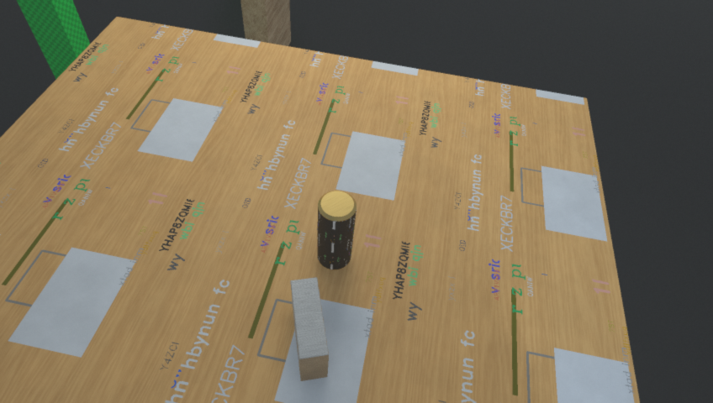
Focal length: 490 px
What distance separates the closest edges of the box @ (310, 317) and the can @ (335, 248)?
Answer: 60 millimeters.
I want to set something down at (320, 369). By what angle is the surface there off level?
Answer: 90 degrees.
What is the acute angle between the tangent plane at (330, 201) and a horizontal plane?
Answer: 0 degrees.
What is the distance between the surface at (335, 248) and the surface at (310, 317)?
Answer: 120 millimeters.
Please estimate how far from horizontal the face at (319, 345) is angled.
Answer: 0 degrees.
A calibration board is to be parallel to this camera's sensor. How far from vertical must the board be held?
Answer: 51 degrees.
